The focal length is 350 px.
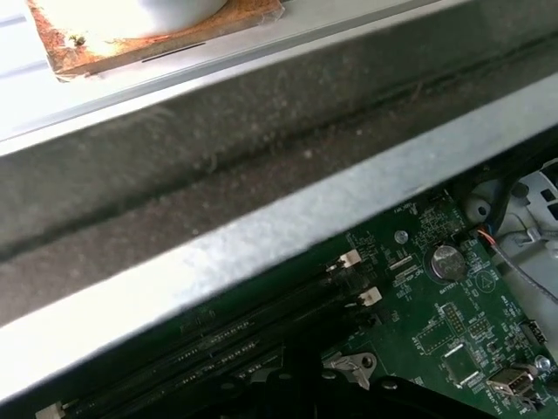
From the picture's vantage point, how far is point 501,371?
0.180 m

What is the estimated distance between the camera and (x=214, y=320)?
0.168 meters

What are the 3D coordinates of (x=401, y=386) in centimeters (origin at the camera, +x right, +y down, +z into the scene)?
(3.7, 5.3, 10.4)

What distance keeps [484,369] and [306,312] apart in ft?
0.330

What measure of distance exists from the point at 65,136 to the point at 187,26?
23.3 centimetres

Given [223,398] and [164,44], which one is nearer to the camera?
[223,398]

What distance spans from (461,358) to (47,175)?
207 millimetres

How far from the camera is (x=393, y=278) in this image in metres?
0.188

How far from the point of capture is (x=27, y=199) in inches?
1.09

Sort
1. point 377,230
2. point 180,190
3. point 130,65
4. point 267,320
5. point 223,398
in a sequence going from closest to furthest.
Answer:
point 180,190 < point 223,398 < point 267,320 < point 377,230 < point 130,65

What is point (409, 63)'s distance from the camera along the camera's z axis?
0.124 ft

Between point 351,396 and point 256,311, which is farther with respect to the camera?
point 256,311

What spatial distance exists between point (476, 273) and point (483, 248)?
1.7 centimetres

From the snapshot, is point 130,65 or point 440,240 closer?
point 440,240

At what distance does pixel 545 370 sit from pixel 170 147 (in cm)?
23.5

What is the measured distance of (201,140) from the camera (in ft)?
0.103

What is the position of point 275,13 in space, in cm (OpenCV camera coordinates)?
(-0.2, -14.1, 24.2)

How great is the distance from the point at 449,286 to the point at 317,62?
0.189 meters

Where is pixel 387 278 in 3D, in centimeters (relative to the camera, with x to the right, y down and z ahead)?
(5.9, 3.5, 18.8)

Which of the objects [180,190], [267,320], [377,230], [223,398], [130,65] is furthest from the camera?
[130,65]

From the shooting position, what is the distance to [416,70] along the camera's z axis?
0.038 meters

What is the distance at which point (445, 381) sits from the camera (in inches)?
6.94

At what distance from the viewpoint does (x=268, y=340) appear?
16.8cm
